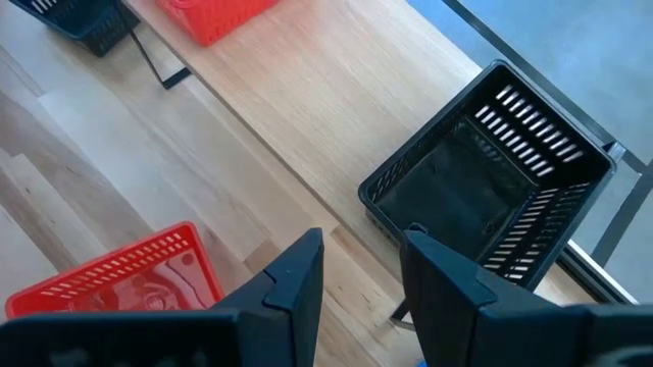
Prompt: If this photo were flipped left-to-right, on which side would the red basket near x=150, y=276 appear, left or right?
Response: right

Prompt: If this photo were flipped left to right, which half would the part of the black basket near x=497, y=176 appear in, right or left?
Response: left

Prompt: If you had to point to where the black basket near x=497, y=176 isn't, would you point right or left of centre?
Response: left

